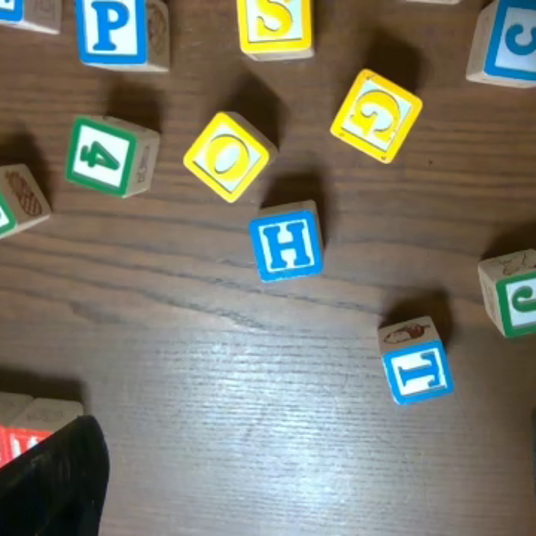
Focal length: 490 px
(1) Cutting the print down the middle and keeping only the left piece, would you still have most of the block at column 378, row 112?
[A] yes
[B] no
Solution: [B]
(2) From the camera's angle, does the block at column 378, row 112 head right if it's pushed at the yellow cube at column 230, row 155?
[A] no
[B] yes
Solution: [A]
